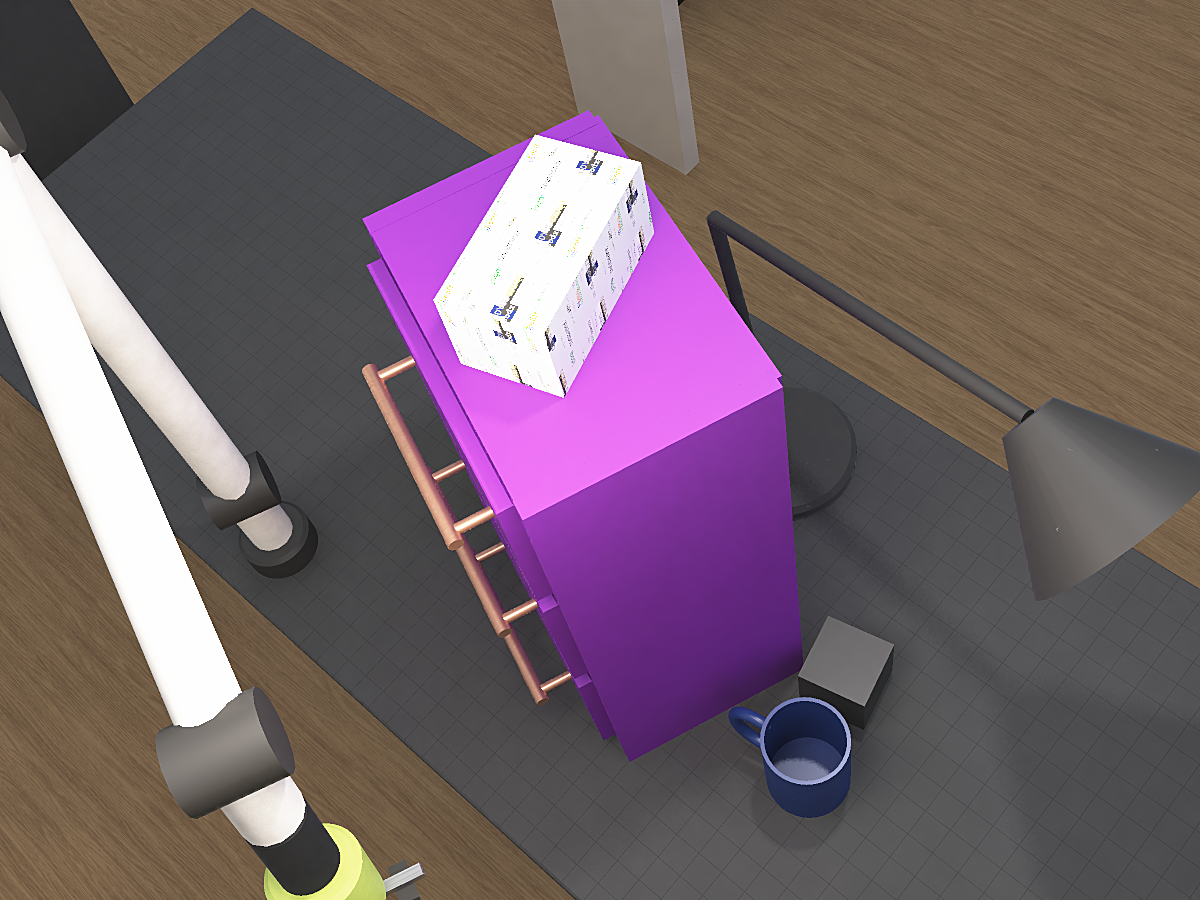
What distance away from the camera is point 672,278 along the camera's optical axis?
2.810 feet

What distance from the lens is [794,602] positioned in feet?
3.505

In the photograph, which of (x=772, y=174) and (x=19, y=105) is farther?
(x=772, y=174)

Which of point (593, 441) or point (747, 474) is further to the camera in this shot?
point (747, 474)

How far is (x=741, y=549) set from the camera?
951 mm

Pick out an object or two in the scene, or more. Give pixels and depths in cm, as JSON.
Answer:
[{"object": "box", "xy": [547, 264], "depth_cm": 79.0}]

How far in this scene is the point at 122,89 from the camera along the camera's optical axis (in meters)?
1.963

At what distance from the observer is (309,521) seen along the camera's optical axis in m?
1.315

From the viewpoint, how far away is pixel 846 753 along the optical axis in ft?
3.469

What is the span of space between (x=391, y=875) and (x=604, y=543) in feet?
0.884

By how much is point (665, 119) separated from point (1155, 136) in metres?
0.888

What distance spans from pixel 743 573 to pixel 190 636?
15.55 inches

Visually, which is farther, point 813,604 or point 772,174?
point 772,174

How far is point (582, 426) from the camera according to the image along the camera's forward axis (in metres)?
0.813

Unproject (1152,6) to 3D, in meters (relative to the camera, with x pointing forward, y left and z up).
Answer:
(2.671, -1.063, 0.853)

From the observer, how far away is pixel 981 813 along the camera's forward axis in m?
1.112

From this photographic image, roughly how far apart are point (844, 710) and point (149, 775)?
1.427 metres

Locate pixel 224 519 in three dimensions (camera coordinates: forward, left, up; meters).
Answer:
(1.215, 0.329, -0.061)
